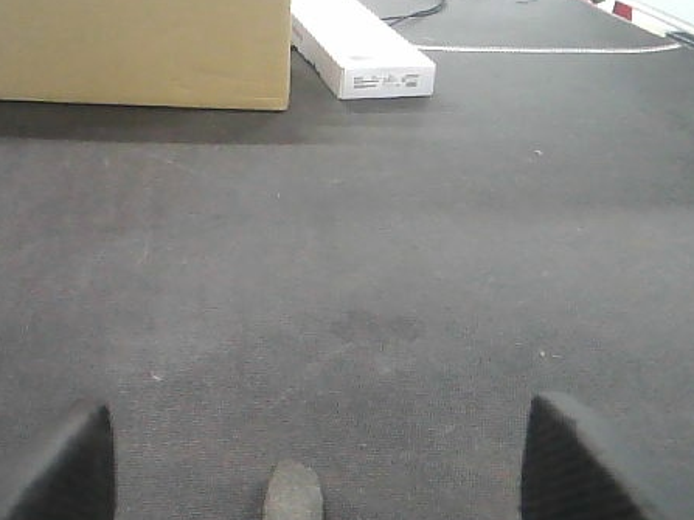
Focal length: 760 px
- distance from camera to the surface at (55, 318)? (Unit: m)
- 0.563 m.
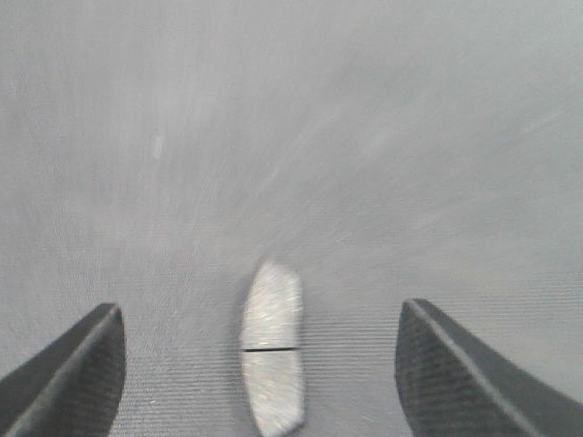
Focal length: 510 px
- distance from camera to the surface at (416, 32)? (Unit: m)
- 0.472 m.
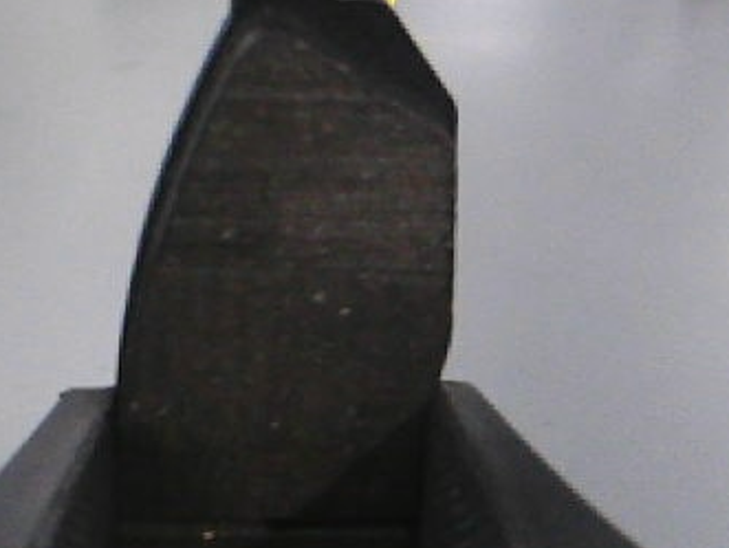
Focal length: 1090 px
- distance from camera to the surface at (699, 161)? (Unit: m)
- 2.397 m.
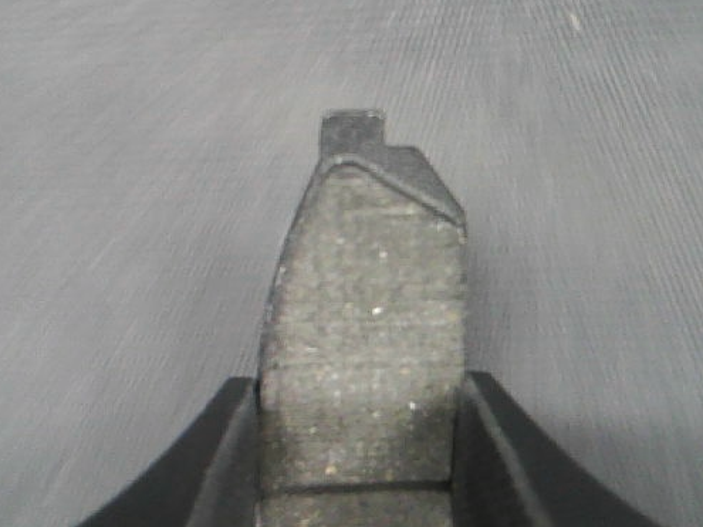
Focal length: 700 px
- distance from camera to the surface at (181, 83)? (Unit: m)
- 0.175 m.
